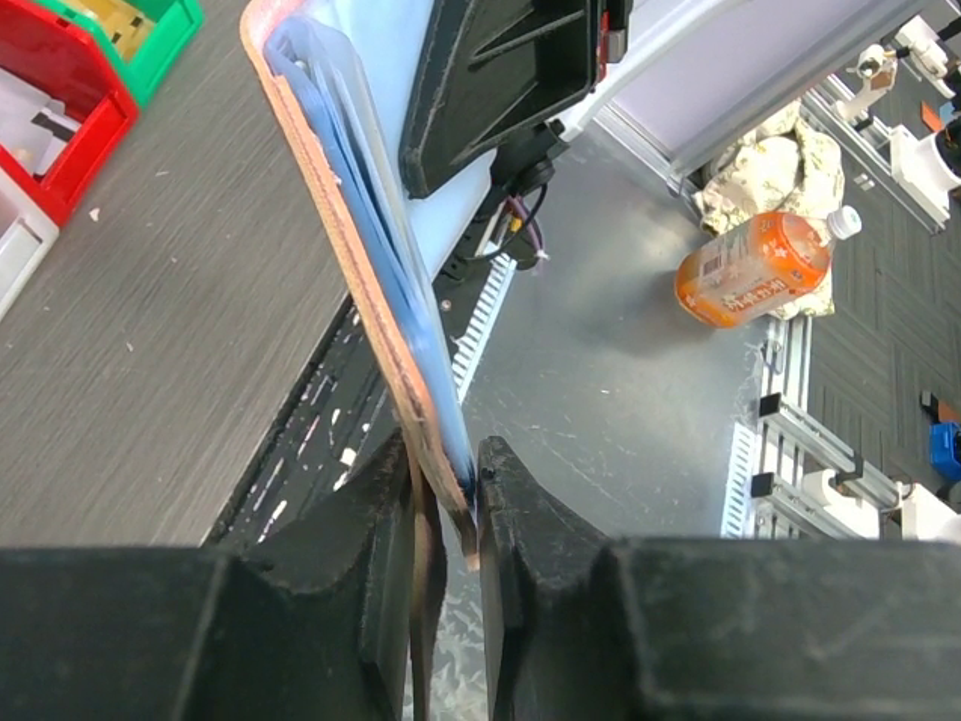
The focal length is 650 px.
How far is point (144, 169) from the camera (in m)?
0.510
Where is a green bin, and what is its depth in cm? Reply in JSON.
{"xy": [174, 35], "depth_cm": 52.2}
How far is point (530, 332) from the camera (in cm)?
65.9
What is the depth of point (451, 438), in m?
0.121
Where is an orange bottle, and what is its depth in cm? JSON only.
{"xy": [759, 267], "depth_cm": 69.7}
